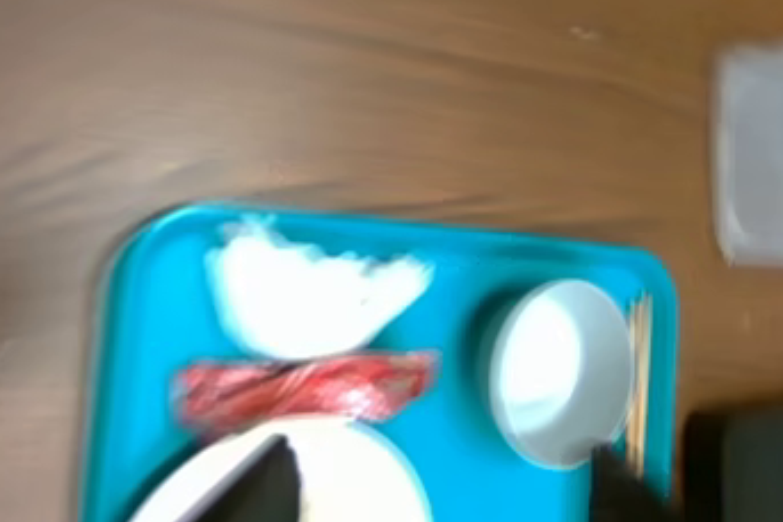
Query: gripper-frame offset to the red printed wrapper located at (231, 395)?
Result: Left 0.113 meters, down 0.192 meters, forward 0.239 meters.
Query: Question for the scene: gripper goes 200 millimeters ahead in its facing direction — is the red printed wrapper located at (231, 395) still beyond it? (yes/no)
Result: Yes.
